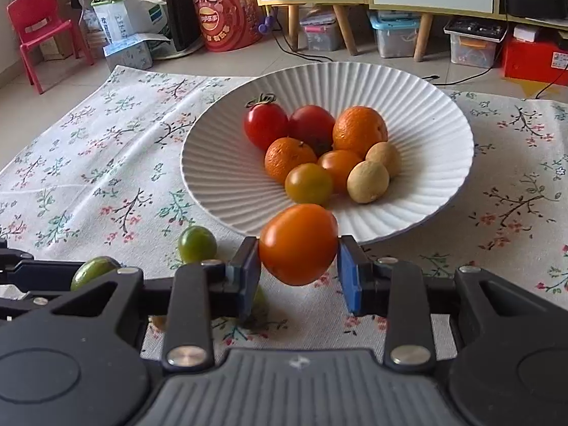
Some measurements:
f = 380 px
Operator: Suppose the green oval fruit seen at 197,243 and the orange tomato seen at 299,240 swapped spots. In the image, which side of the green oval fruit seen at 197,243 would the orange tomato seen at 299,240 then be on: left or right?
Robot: left
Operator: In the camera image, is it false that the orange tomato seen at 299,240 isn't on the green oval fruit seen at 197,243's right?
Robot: yes
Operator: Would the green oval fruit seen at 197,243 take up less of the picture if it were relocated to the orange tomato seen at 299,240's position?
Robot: no
